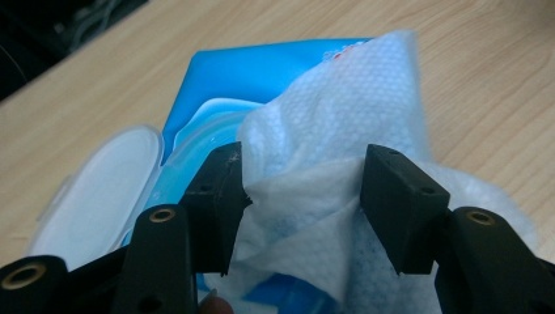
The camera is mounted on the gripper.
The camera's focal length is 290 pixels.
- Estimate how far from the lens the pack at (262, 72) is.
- 0.141 m
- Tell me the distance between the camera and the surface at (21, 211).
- 0.233 m
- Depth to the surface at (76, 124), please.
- 0.266 m
